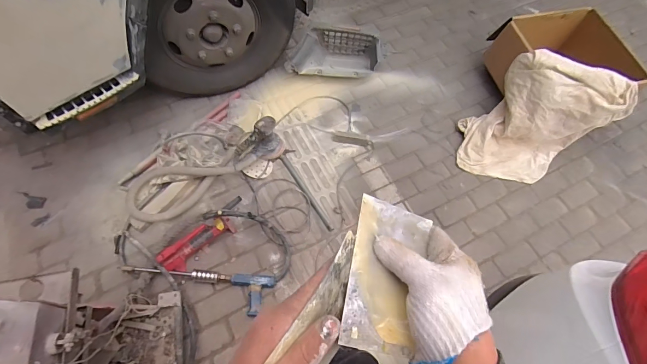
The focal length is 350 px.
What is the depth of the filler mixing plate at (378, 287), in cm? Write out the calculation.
Opposite edges: (398, 205), (373, 355)
Physical size ≈ 14.5 cm
Size in pixels = √((398 − 373)² + (355 − 205)²) = 152 px
Depth = focal length × physical size / size in pixels = 350 × 14.5 / 152 = 33.4 cm
